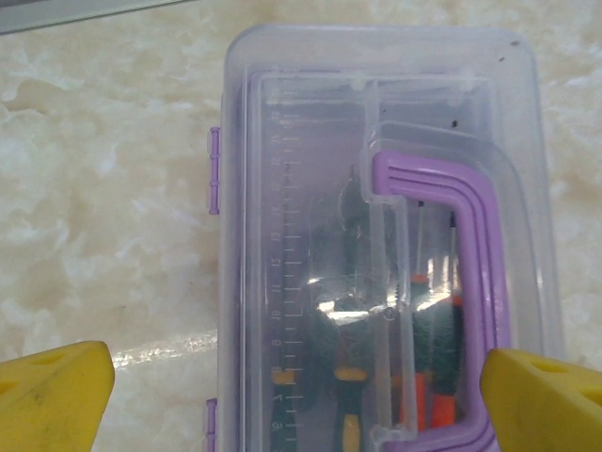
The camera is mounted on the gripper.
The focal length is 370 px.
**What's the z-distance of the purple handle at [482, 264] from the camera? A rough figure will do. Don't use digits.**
one hundred fifty millimetres

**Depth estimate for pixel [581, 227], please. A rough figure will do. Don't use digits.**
two hundred eighty-two millimetres

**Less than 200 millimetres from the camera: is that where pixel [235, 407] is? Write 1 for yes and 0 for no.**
1

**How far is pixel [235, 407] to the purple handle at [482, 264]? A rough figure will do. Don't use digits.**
one hundred thirteen millimetres

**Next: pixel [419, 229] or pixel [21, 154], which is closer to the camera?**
pixel [419, 229]

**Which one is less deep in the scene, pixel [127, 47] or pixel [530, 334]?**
pixel [530, 334]

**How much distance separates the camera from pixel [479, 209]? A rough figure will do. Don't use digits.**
one hundred fifty-four millimetres

